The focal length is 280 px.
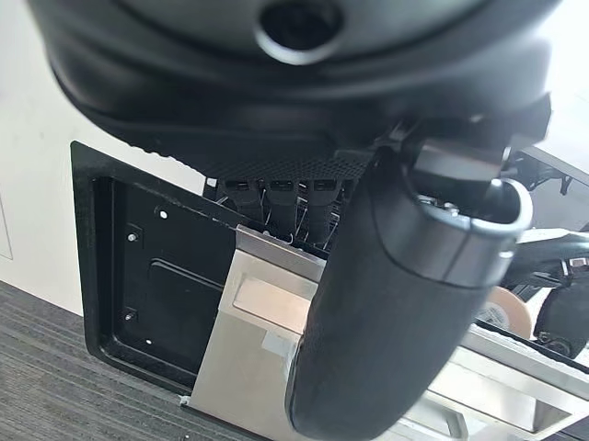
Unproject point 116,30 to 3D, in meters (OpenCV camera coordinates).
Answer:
(-0.029, -0.030, 0.042)

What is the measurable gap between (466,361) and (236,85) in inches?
9.33

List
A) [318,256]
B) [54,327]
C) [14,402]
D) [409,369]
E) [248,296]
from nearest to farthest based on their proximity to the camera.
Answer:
[409,369] < [318,256] < [248,296] < [14,402] < [54,327]

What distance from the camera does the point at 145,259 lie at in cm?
25.1

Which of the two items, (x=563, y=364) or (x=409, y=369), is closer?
(x=409, y=369)

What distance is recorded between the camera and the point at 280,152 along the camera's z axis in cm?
6.5

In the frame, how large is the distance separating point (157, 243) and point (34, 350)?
598 mm

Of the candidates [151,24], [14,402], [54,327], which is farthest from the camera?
[54,327]

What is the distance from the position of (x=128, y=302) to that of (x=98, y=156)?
0.16m

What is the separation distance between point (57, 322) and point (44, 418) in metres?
0.21

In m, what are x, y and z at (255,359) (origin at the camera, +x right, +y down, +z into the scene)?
(-0.049, 0.119, 0.259)

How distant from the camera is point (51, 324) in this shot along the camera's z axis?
623 mm

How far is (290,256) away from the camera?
0.616 ft

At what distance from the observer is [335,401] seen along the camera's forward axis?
0.08m

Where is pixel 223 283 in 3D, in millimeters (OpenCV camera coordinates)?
(-74, 46, 245)

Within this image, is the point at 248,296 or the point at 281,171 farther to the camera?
the point at 248,296

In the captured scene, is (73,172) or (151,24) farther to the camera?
(73,172)

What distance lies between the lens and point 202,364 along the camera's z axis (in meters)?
0.28

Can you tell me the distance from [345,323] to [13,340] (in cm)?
82.3

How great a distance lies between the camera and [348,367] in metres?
0.07

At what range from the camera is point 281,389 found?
10.70 inches

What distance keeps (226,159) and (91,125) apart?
534 mm

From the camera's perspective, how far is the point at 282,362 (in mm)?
255
